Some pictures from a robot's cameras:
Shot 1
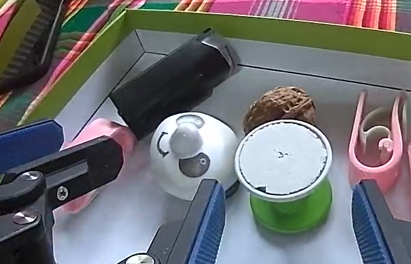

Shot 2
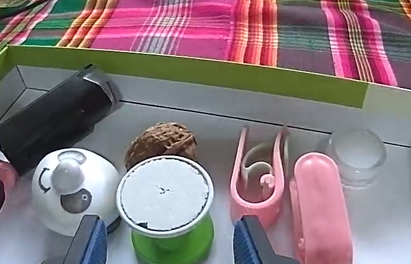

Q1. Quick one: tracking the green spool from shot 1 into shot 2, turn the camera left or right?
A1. left

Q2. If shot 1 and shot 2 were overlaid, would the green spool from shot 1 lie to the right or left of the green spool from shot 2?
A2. right

